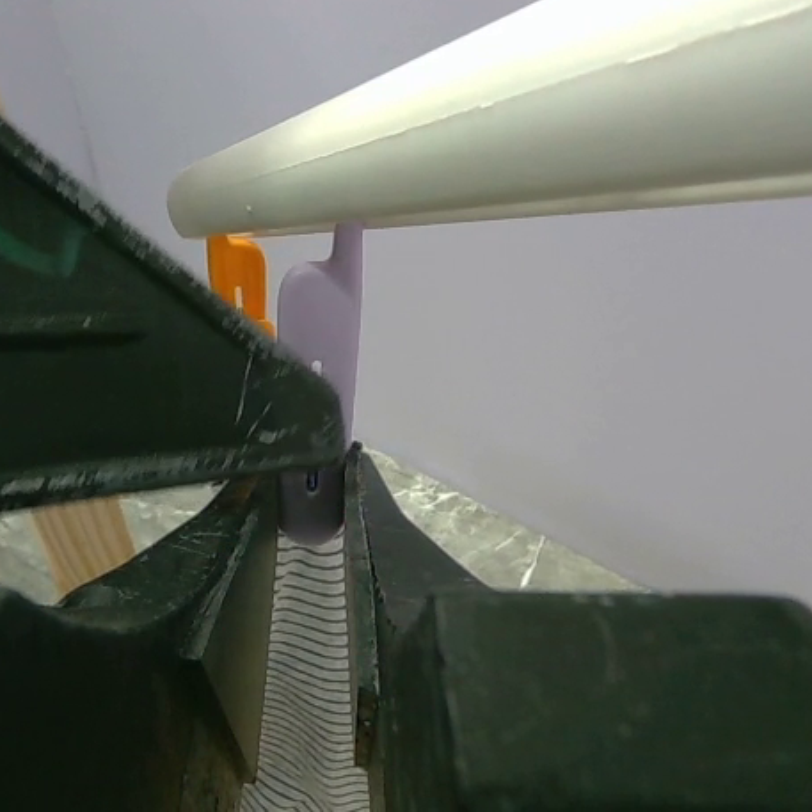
Input: How much reach is still needed along the approach axis to get level with the purple clip at column 318, row 295? (Unit: cm)
Output: About 1.0 cm along the axis.
